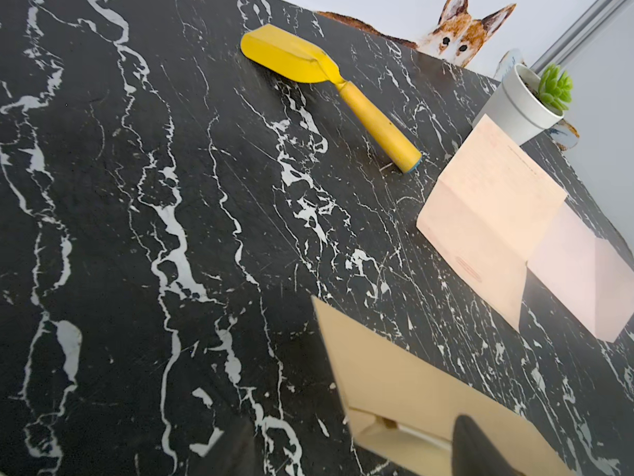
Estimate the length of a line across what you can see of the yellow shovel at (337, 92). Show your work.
Physical span ≈ 19.0 cm
Edge pixels: (253, 30), (420, 153)
Apparent span = √((420 - 253)² + (153 - 30)²) = 207 px
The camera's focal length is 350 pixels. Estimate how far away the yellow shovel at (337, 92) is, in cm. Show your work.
Distance = focal length × physical span / apparent span = 350 × 19.0 / 207 = 32.1 cm
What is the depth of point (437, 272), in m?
0.32
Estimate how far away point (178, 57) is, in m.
0.28
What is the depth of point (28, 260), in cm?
16.7
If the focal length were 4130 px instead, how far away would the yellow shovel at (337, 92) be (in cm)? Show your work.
Distance = focal length × physical span / apparent span = 4130 × 19.0 / 207 = 379.1 cm
